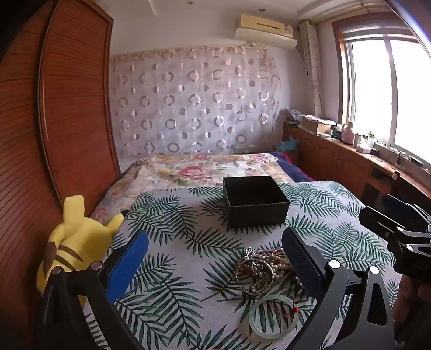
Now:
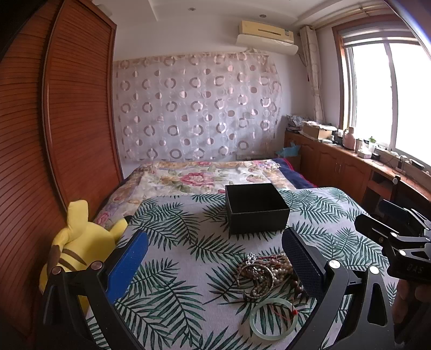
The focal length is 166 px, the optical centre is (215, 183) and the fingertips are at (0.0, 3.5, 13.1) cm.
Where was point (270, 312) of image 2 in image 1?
[269, 309]
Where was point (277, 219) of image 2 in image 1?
[276, 212]
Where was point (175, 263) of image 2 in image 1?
[172, 259]
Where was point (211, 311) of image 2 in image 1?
[209, 309]
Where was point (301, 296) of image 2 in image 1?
[301, 293]
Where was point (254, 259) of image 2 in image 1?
[252, 254]
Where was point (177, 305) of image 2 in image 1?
[174, 302]
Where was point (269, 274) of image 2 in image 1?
[269, 270]
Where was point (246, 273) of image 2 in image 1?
[245, 268]
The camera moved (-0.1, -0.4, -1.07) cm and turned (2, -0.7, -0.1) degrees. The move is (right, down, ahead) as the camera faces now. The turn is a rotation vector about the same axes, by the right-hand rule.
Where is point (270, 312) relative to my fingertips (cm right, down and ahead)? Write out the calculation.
Same point in image 1: (269, 309)
Lens distortion: too large to triangulate
Estimated depth: about 17.7 cm
Right of the camera: about 7.9 cm
Down from the camera: about 18.8 cm
Offset = (right, down, depth) - fingertips = (7.9, 18.8, 17.7) - (0.0, 3.5, 13.1) = (7.9, 15.3, 4.6) cm
Would closing now pinch that exact spot? no
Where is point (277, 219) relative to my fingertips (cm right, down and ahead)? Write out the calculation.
Same point in image 1: (276, 212)
Lens distortion: small
With the camera's turn undone = (276, 212) rotated by (-2, 0.7, 0.1) degrees = (279, 218)
Disparity in x = 279 - 277 = 2 px, too small to triangulate
Estimated depth: about 32.6 cm
Right of the camera: about 13.0 cm
Down from the camera: about 7.6 cm
Offset = (right, down, depth) - fingertips = (13.0, 7.6, 32.6) - (0.0, 3.5, 13.1) = (13.0, 4.1, 19.5) cm
Would closing now pinch that exact spot? no
